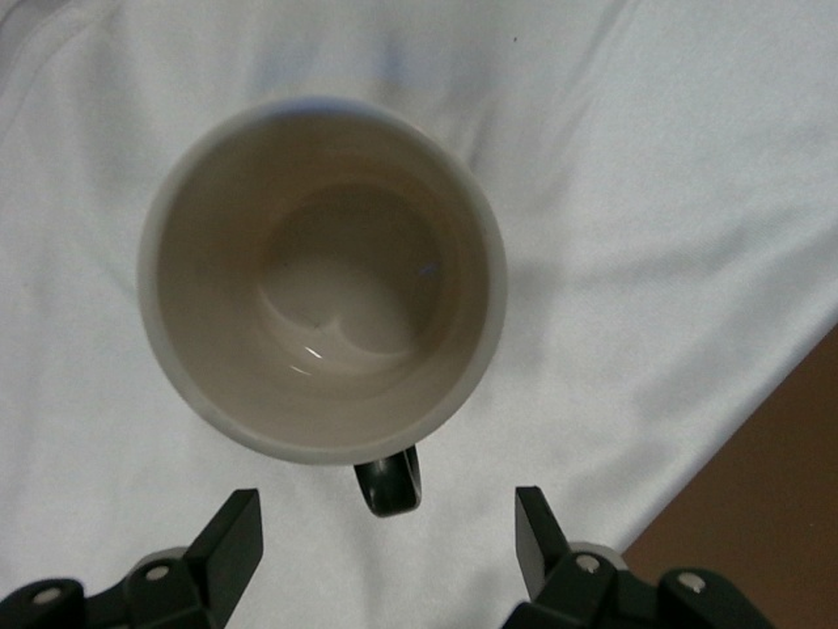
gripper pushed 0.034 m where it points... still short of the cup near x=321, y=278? Yes
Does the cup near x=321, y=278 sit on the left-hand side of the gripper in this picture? Yes
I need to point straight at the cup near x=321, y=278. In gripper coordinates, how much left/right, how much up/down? Left 0.031 m; up 0.070 m
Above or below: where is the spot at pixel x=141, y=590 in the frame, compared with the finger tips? Below
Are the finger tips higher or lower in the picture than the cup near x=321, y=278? Lower
